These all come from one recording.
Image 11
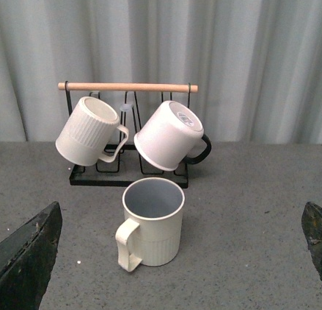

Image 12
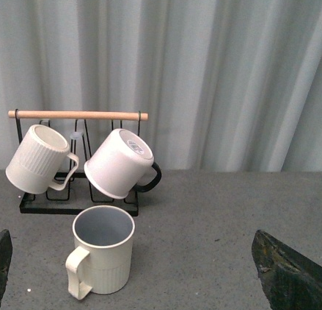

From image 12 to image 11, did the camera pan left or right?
Left.
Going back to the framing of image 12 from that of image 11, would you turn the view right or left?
Right.
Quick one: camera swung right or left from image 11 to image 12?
Right.
